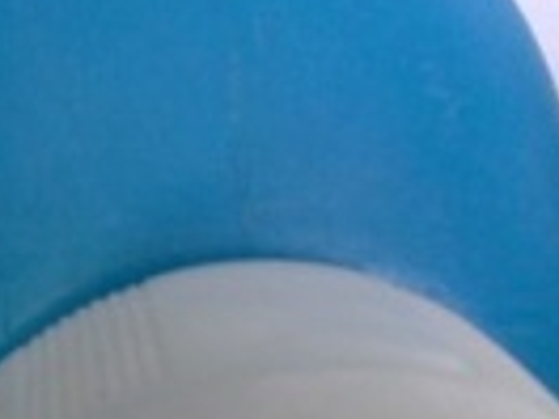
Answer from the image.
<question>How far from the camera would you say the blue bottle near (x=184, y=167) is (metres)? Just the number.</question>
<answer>0.079</answer>
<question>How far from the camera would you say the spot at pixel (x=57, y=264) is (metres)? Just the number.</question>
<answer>0.076</answer>
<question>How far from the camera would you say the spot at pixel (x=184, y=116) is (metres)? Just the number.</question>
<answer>0.079</answer>
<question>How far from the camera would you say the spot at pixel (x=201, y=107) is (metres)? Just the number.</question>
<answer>0.080</answer>
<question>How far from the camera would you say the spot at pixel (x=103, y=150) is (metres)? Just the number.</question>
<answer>0.078</answer>
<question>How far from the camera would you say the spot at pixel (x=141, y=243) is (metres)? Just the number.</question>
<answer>0.077</answer>
